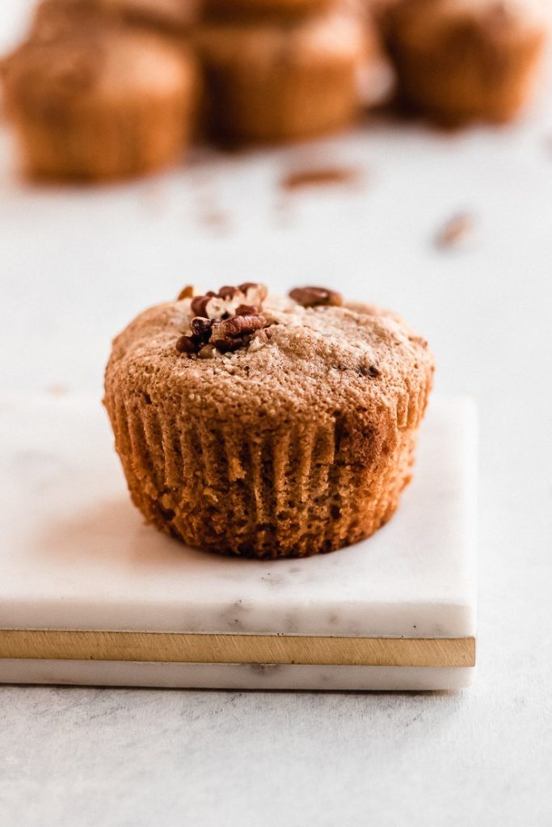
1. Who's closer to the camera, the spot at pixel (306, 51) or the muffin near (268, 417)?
the muffin near (268, 417)
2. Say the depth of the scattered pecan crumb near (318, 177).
670 mm
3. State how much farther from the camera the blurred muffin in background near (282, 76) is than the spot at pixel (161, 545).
294 mm
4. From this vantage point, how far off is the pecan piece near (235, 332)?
360 mm
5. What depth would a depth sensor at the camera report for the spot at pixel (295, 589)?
352 mm
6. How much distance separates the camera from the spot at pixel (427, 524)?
371 mm
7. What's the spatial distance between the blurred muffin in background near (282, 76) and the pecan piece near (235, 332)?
325 mm
